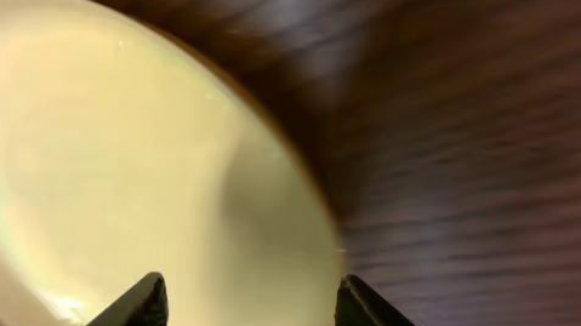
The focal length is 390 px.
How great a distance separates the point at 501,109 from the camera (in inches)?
4.80

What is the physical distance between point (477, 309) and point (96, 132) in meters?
0.160

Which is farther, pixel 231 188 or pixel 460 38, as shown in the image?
pixel 231 188

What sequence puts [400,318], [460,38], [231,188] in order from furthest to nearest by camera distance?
[231,188], [460,38], [400,318]

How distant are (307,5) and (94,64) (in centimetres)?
7.8

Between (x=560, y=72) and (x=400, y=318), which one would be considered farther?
(x=560, y=72)

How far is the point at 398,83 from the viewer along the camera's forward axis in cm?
12.2

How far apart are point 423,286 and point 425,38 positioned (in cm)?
9.4

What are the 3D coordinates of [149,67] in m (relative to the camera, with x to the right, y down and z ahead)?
(-0.048, -0.033, 0.130)

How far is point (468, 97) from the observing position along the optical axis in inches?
4.79

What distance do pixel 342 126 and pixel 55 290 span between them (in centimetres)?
14.9

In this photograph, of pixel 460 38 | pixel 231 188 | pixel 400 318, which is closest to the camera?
pixel 400 318

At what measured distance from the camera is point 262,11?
0.118 m

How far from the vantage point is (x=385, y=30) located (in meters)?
0.116

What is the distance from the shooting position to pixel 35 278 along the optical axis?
0.561 feet

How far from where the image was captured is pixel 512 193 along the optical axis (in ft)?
0.448

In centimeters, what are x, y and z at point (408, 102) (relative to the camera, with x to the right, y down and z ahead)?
(3.6, -1.9, 12.5)

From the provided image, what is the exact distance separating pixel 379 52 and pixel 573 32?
0.049 metres

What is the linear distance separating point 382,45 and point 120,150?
0.098m

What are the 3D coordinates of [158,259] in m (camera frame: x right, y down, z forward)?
(-0.053, 0.039, 0.155)

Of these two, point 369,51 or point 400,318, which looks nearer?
point 400,318

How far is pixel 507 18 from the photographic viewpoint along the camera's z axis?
111mm

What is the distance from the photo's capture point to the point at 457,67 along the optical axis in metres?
0.118
